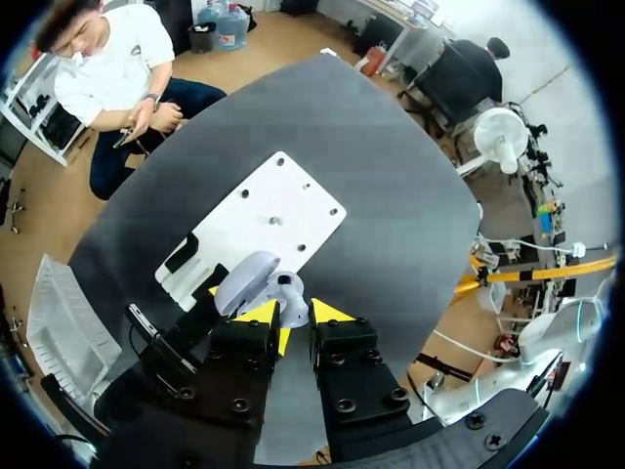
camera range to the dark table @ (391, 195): 38 cm
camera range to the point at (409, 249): 37 cm
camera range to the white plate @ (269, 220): 32 cm
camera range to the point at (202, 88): 62 cm
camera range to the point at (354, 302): 33 cm
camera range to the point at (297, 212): 33 cm
